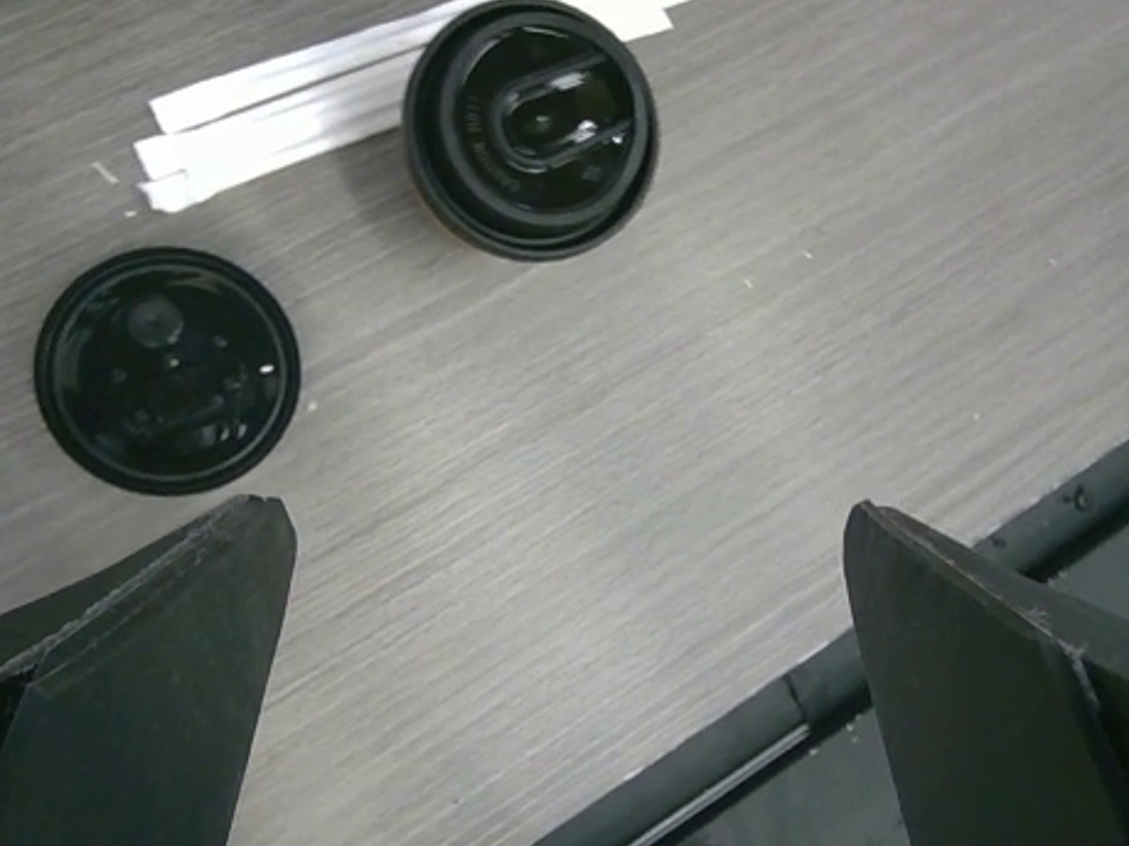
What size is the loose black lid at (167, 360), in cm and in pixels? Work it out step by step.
Physical size ~ 8.9 cm
Edges: (167, 249), (167, 495)
Size in the image = 495 - 249 = 246 px
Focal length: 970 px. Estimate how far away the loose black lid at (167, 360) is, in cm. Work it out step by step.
Distance = focal length * physical size / size in the image = 970 * 8.9 / 246 = 35.1 cm
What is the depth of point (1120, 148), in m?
0.516
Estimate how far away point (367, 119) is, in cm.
39.7
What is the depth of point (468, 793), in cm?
42.0
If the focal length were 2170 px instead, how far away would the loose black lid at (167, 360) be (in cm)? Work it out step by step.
Distance = focal length * physical size / size in the image = 2170 * 8.9 / 246 = 78.5 cm
